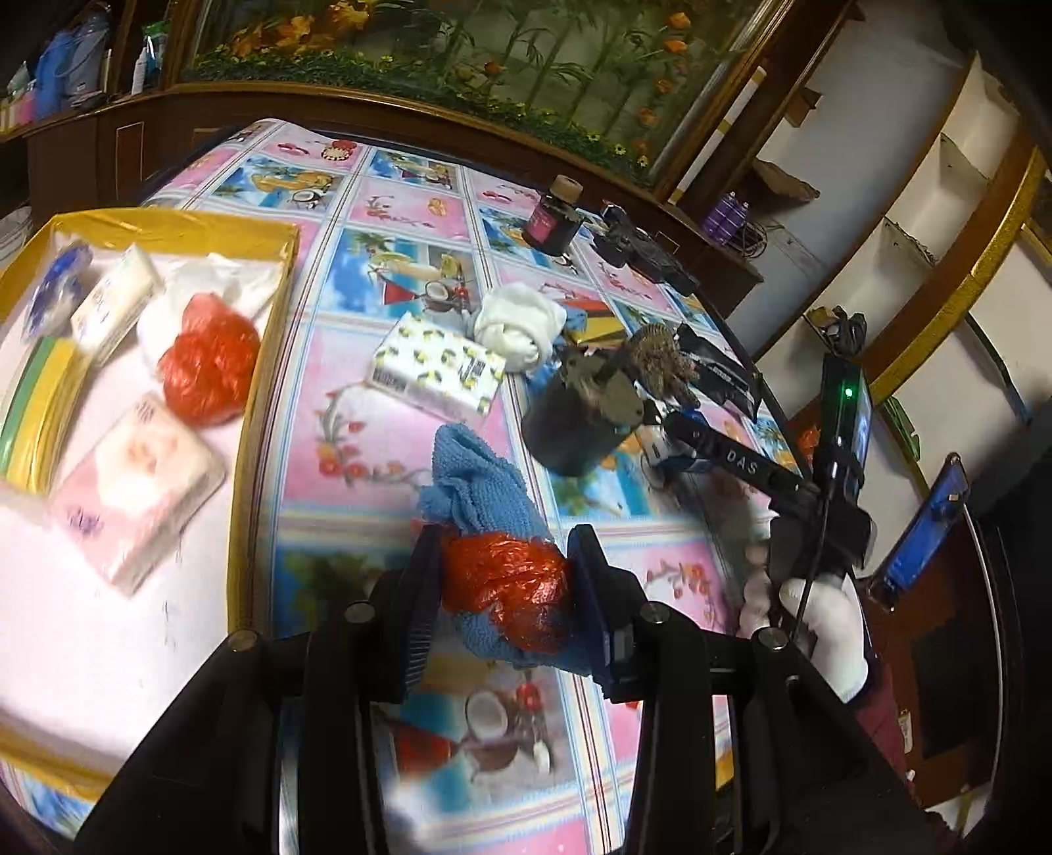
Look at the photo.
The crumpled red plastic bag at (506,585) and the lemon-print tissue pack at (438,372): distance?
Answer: Around 145 millimetres.
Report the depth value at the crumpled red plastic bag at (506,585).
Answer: That's 99 millimetres.
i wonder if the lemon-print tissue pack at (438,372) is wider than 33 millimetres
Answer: Yes
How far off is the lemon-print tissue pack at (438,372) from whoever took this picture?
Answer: Estimated at 219 millimetres.
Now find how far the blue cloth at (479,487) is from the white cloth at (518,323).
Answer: Best guess: 157 millimetres.
